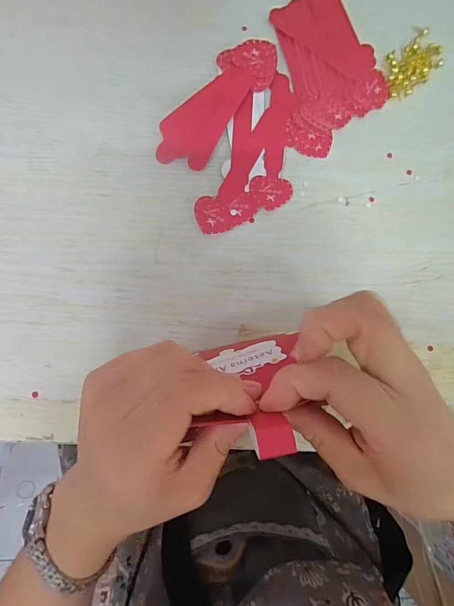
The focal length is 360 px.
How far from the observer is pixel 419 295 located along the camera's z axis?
301 millimetres

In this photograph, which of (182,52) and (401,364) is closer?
(401,364)

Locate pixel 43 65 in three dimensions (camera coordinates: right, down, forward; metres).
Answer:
(-0.157, -0.203, 0.311)

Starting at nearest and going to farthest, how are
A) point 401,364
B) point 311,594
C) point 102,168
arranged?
1. point 401,364
2. point 311,594
3. point 102,168

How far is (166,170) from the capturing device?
30.2cm

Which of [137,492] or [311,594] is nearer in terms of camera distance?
[137,492]

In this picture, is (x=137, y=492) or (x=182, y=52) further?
(x=182, y=52)

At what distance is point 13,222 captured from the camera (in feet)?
0.96

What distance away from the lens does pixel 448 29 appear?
1.086 feet

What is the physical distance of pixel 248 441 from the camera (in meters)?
0.28

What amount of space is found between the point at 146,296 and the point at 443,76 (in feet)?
1.07

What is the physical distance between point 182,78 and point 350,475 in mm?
326

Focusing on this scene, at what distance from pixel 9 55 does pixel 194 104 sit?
0.17 meters

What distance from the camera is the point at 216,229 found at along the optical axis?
0.30 meters

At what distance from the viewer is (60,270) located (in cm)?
28.9

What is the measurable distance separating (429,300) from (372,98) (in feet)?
0.60

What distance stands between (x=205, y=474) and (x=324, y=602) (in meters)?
0.16

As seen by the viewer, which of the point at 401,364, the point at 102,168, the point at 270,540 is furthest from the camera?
the point at 270,540

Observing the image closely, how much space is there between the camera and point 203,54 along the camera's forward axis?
0.32 meters

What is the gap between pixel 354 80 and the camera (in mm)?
320

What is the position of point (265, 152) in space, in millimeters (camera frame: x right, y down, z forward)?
(33, -127, 307)

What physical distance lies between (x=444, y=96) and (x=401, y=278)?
0.568 feet

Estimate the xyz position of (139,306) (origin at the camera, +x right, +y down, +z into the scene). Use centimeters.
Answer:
(-7.0, 0.3, 28.8)
